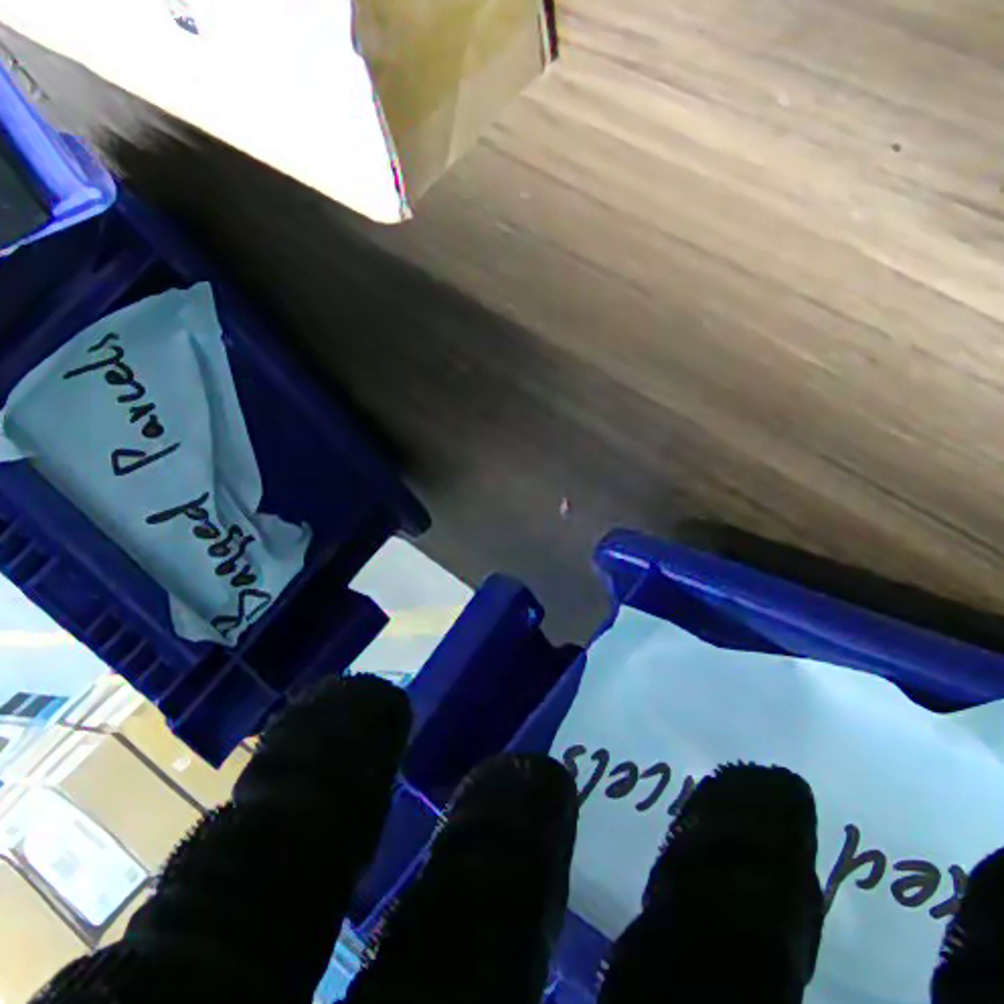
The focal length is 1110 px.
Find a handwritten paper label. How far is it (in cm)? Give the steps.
Pixel: (122, 417)
Opposite edges: (67, 343), (303, 562)
Size in the image = sqrt((303 - 67)**2 + (562 - 343)**2) = 322 px
Physical size ~ 12.3 cm
Depth = focal length * physical size / size in the image = 1110 * 12.3 / 322 = 42.4 cm
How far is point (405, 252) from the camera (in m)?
0.304
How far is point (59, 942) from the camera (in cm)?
56.1
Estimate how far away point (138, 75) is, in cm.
21.4
